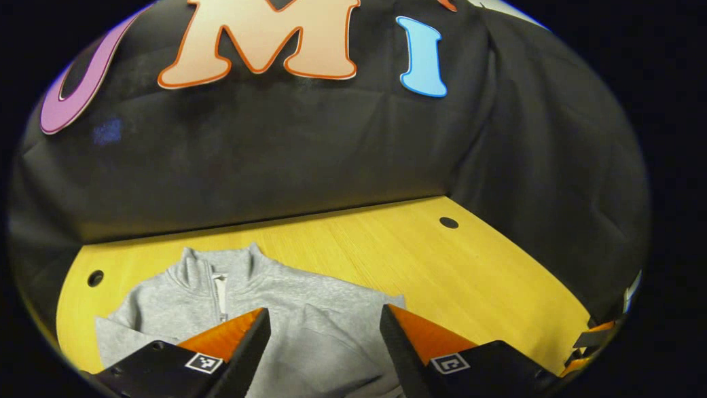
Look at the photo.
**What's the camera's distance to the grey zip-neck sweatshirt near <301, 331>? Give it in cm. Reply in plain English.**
The grey zip-neck sweatshirt near <301, 331> appears at a camera distance of 21.0 cm.

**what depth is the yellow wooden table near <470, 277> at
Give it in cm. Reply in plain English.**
Relative to the camera, the yellow wooden table near <470, 277> sits at a depth of 35.7 cm.

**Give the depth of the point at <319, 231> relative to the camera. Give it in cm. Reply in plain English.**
The estimated depth of the point at <319, 231> from the camera is 42.0 cm.

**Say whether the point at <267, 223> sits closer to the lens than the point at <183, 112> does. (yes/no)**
no

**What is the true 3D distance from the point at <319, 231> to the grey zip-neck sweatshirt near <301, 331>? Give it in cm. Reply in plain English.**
The estimated distance from the grey zip-neck sweatshirt near <301, 331> to the point at <319, 231> is 23.5 cm.

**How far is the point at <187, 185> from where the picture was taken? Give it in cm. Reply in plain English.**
Measured from the camera, the point at <187, 185> is 29.4 cm away.

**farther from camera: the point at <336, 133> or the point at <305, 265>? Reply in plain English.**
Of the point at <336, 133> and the point at <305, 265>, the one sitting further away is the point at <336, 133>.

